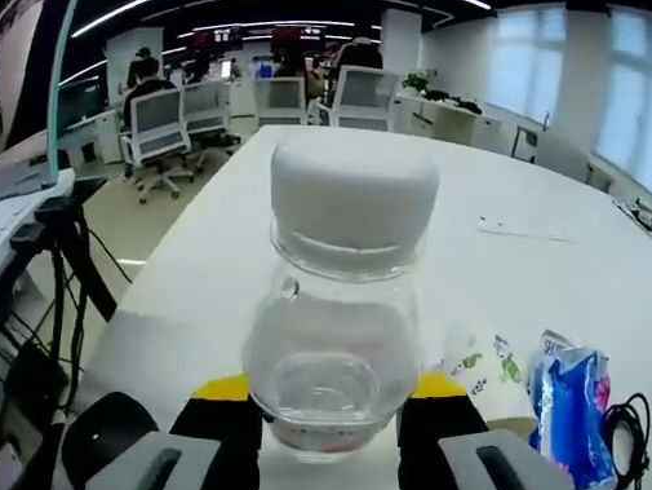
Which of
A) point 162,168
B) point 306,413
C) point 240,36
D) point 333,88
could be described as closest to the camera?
point 306,413

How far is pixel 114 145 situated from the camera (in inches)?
97.94

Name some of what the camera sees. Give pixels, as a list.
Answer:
- blue packet [570, 413]
- clear bottle [336, 309]
- black cable [629, 431]

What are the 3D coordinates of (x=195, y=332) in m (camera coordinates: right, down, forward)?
(-0.112, 0.074, 0.207)

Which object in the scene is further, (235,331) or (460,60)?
(460,60)

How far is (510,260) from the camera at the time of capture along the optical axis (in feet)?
1.05

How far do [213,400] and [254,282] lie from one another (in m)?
0.19

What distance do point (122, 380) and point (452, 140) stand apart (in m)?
3.73

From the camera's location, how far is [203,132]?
2.27 meters

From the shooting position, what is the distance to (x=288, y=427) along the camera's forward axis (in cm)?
7.4

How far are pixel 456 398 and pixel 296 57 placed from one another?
8.717 ft

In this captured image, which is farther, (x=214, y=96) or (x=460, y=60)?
(x=460, y=60)

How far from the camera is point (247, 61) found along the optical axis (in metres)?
2.73

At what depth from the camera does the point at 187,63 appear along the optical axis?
2469 mm

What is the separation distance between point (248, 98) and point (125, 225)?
3654 mm

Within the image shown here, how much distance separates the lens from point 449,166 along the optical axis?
24.78 inches

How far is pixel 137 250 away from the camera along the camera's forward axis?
1453 mm

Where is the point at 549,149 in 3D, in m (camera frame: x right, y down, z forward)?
(1.277, -0.567, 1.103)
